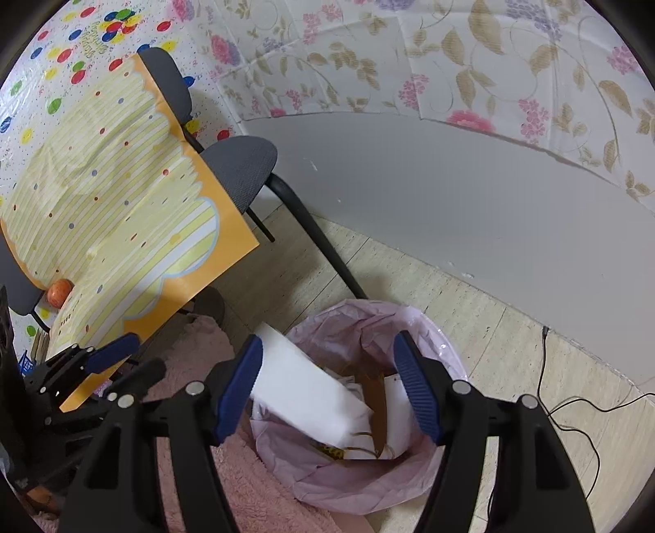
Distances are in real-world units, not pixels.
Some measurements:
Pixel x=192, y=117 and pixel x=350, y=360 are 85.2 cm apart.
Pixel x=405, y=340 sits 9.8 cm from the camera.
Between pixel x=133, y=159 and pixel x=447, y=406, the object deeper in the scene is pixel x=133, y=159.
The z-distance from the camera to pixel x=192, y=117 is 62.6 cm.
